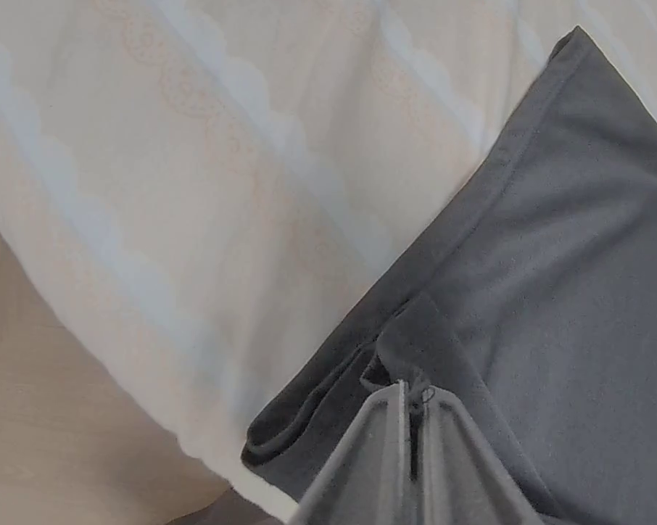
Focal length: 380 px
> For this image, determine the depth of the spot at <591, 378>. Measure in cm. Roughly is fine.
Depth: 17 centimetres.
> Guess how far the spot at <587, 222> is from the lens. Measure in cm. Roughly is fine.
Somewhere near 17 centimetres.
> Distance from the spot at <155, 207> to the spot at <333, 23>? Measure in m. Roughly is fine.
Approximately 0.11 metres.
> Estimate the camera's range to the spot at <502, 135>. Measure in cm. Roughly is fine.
Estimated at 16 centimetres.
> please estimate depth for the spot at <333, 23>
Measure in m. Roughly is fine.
The camera is 0.15 metres from the spot at <333, 23>.
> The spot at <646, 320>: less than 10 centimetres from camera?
No
